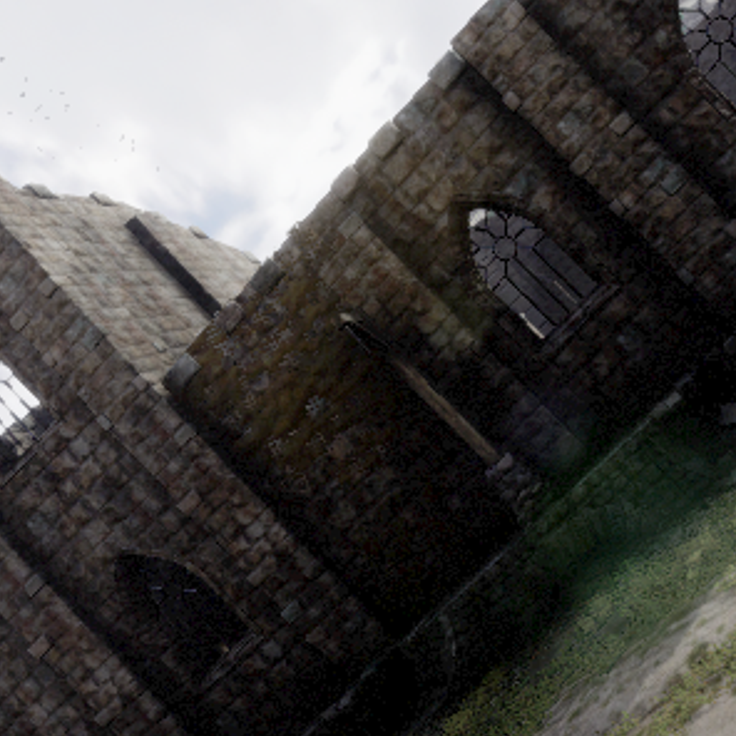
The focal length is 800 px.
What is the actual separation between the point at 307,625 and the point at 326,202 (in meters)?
8.23

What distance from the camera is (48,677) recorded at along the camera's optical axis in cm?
1842

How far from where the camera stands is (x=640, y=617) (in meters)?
9.38

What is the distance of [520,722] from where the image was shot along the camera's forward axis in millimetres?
10187

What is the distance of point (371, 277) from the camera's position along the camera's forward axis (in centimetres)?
1489

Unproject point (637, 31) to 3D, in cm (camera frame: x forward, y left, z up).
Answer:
(1322, -471, 586)

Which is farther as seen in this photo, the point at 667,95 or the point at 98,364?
the point at 98,364

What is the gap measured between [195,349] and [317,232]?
342 cm

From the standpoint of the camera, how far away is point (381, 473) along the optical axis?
15.6 meters

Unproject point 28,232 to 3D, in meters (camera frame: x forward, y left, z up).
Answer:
(17.57, 6.72, 2.77)

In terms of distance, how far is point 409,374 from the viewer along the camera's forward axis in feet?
44.6

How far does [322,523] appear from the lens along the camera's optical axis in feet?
52.9

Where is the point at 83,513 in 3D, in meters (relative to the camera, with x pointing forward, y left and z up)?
(17.64, 5.69, -3.00)

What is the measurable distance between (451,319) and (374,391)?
7.05ft

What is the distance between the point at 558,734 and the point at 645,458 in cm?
474

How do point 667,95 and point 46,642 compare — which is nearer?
point 667,95

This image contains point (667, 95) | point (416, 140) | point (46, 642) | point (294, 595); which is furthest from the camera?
point (46, 642)

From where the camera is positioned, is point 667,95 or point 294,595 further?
point 294,595

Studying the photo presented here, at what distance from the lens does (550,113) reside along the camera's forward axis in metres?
13.5

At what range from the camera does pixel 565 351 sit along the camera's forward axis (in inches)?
561

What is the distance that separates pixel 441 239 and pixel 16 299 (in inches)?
342

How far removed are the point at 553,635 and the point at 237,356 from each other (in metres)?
8.06

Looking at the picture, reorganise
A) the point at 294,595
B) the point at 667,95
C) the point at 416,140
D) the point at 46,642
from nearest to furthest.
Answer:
the point at 667,95 → the point at 416,140 → the point at 294,595 → the point at 46,642
